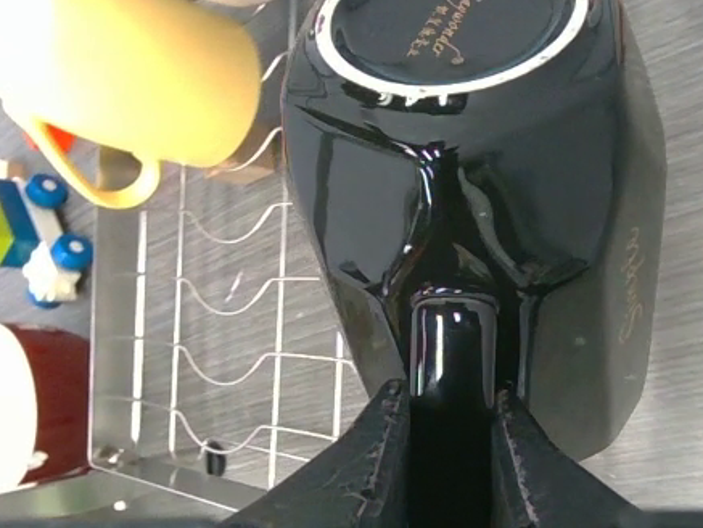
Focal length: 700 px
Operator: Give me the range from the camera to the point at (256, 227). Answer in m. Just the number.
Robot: 0.443
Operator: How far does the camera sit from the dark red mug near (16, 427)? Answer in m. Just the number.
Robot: 0.470
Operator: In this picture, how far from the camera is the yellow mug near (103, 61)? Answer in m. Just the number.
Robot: 0.326
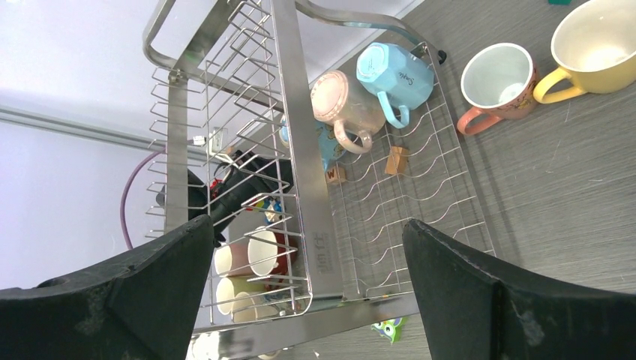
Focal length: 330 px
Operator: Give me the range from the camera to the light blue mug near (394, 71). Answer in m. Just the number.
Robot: 0.459
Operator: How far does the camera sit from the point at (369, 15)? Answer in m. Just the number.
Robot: 0.457
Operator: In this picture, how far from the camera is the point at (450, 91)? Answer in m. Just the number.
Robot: 0.547
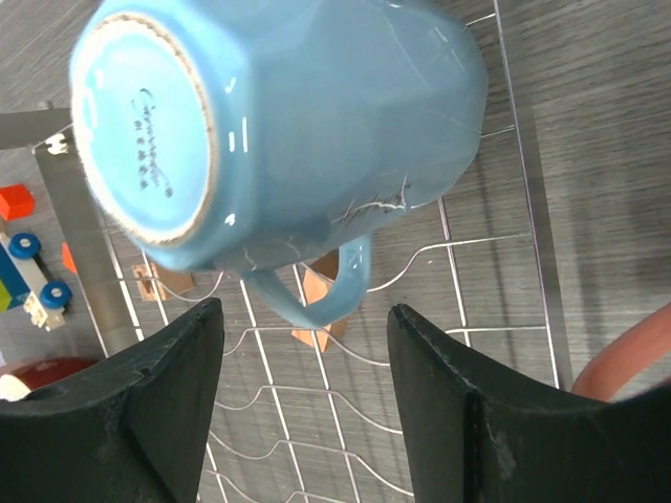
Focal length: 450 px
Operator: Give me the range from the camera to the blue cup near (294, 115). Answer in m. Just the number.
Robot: 0.090
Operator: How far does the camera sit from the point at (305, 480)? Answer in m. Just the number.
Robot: 0.356
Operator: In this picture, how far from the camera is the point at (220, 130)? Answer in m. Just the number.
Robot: 0.083
